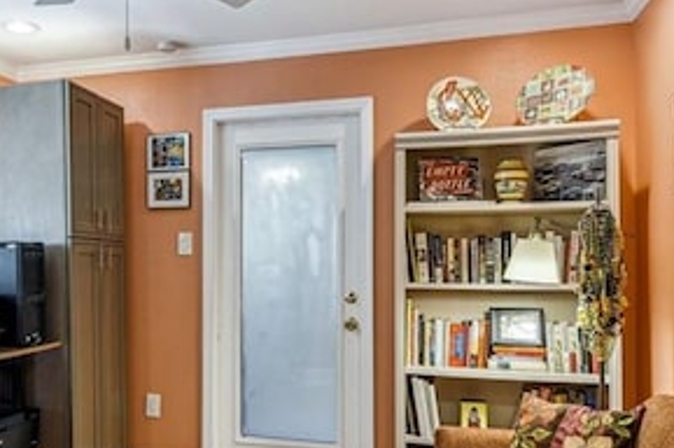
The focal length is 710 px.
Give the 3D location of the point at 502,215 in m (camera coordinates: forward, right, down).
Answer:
(3.63, 0.77, -0.03)

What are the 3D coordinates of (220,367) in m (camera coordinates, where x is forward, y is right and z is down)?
(3.86, -0.65, 0.80)

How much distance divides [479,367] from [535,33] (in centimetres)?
162

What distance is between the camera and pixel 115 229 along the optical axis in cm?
378

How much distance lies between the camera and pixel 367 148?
3749 mm

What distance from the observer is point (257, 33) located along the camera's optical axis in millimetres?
3704

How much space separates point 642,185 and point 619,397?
94 centimetres

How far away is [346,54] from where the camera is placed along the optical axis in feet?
12.5

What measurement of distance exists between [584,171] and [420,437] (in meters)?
1.41

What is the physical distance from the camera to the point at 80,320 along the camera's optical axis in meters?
3.37

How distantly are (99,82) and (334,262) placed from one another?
1716mm

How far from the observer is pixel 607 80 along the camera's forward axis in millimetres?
3617

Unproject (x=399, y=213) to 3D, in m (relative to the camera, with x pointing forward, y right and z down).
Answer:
(3.44, 0.28, -0.05)

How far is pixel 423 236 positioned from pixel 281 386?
113 centimetres

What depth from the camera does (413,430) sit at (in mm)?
3417

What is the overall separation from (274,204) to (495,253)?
3.85 feet

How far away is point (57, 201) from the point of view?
10.8 feet

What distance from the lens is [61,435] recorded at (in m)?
3.23

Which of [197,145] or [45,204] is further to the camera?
[197,145]
